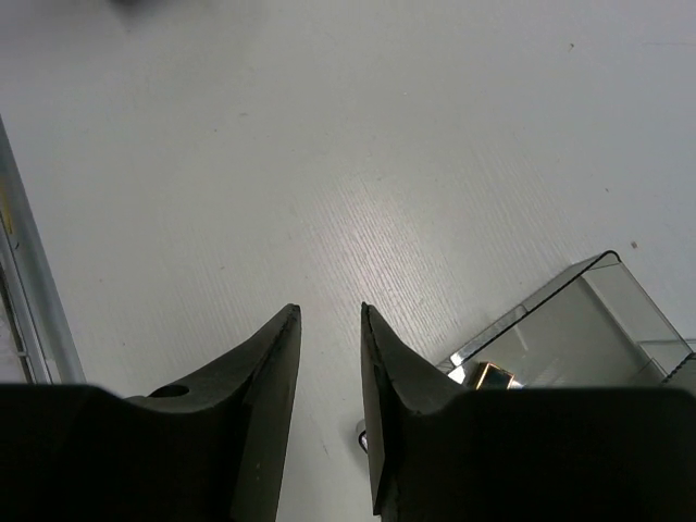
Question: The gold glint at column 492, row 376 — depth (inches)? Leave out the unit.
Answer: 13.5

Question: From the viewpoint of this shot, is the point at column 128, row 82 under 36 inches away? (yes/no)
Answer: yes

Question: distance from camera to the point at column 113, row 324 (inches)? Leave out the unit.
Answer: 13.8

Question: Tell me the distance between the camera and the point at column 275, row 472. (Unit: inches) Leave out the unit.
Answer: 4.0

